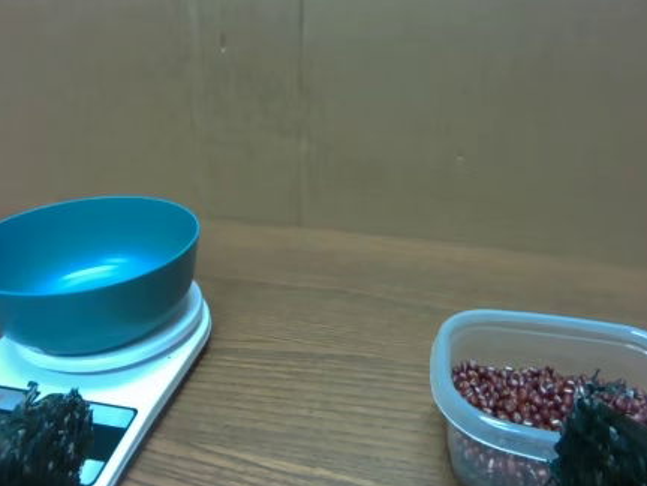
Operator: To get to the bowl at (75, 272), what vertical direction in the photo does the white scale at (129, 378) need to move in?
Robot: Up
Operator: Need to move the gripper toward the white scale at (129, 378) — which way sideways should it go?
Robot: Left
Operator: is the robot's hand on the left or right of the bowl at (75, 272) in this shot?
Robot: Right
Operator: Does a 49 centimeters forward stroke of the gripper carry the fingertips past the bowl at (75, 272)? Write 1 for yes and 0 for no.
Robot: 1
